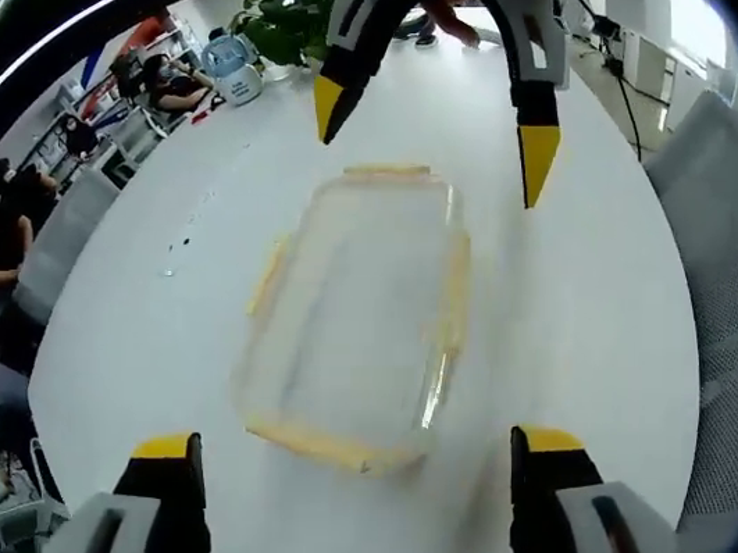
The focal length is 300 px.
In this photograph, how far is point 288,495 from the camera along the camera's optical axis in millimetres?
159

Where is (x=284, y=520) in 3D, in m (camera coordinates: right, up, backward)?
(-0.059, -0.171, -0.148)

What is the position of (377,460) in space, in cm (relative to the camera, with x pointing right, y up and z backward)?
(0.7, -11.8, -16.3)

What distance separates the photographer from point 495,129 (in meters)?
0.315

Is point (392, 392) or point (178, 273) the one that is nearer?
point (392, 392)

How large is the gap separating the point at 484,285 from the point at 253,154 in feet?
1.306

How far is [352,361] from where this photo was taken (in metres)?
0.205

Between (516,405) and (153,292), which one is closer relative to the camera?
(516,405)

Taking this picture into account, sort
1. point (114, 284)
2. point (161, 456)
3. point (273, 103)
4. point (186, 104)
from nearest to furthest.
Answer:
point (161, 456) → point (114, 284) → point (273, 103) → point (186, 104)

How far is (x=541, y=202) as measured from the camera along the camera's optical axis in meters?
0.241

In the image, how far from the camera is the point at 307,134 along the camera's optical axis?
40.7 centimetres

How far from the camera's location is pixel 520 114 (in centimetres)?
11.4

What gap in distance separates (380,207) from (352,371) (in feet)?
0.518

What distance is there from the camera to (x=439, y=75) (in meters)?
0.441

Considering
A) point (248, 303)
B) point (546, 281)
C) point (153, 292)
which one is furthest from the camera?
point (153, 292)

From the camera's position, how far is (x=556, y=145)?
0.371ft

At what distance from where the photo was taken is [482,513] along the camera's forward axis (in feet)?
0.420

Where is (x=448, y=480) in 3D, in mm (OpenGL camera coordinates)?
(51, -125, -147)

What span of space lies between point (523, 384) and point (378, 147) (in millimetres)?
299

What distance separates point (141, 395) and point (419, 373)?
297 mm

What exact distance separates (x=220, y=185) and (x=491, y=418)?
1.489 feet

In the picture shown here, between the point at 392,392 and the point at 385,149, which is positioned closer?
the point at 392,392

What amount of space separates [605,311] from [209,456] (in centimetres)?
34.2
